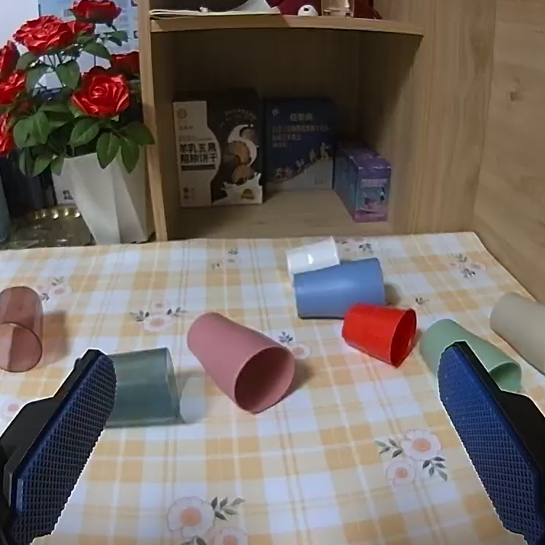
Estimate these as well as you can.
The estimated length of the pink cup is 11.8 cm.
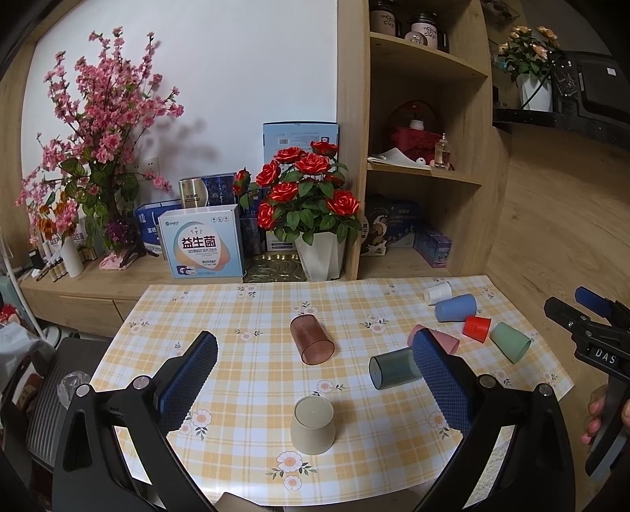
The estimated length of the brown translucent cup at (312, 340) is 11.2 cm.
